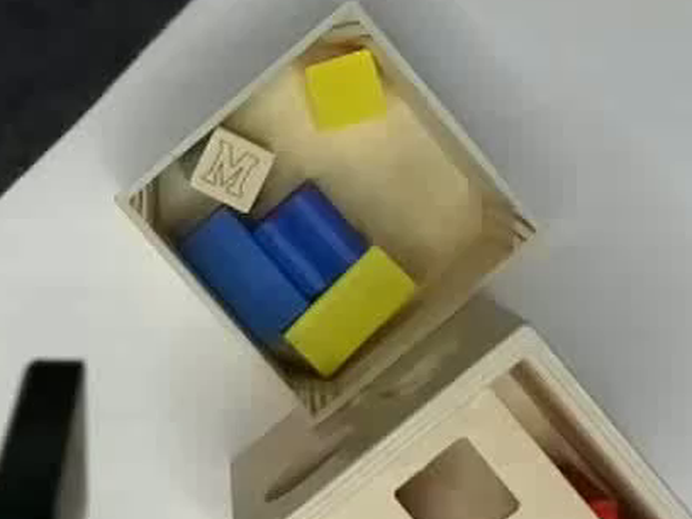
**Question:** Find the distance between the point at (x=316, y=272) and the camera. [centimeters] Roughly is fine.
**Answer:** 56 cm.

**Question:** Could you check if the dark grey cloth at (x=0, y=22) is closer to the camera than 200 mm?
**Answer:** No.

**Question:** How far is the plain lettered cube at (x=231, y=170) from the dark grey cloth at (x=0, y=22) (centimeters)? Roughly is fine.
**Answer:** 13 cm.

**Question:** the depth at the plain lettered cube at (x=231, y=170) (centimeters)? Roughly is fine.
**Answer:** 56 cm.

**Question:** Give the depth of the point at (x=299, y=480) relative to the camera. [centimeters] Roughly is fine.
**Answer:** 50 cm.

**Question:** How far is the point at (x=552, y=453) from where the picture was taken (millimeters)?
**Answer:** 600 mm.

